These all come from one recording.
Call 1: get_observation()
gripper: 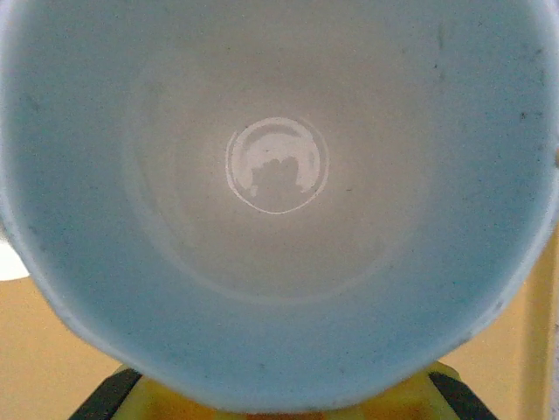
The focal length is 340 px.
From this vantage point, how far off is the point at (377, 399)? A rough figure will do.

about 5 centimetres

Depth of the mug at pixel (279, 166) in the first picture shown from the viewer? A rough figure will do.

about 15 centimetres

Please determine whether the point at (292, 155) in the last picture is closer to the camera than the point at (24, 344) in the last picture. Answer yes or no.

yes

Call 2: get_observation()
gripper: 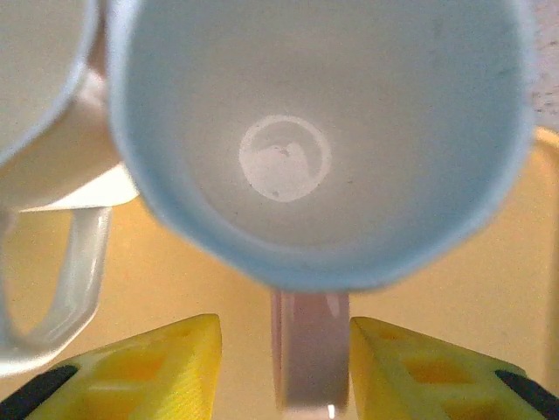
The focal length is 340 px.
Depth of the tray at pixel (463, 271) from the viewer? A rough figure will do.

about 18 centimetres

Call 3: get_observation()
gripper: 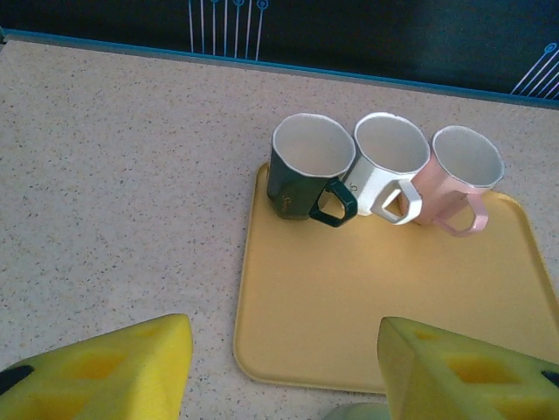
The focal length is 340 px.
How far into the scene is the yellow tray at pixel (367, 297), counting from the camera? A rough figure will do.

about 38 centimetres

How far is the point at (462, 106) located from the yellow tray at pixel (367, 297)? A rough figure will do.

about 42 centimetres

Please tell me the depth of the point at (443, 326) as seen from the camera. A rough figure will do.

about 37 centimetres

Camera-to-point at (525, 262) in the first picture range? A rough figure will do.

about 5 centimetres

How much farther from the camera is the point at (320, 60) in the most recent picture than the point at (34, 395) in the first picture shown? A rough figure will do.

42 centimetres

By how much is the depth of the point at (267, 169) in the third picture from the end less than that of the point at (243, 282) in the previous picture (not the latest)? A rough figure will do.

2 centimetres

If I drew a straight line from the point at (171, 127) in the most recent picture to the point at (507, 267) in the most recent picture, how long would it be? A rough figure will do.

about 48 centimetres

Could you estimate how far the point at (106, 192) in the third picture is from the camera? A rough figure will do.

about 40 centimetres

